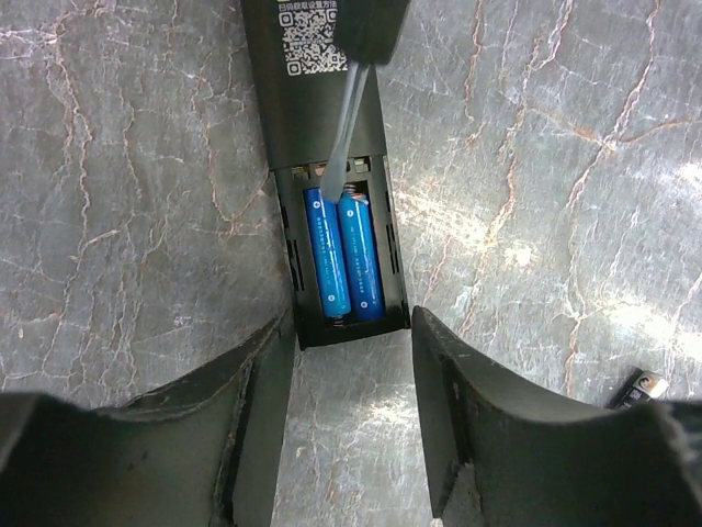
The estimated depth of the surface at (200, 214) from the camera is 144 mm.
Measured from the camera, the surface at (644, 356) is 179 mm away.
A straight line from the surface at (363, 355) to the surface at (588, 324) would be 93 mm long.
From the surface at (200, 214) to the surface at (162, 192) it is 14 mm.
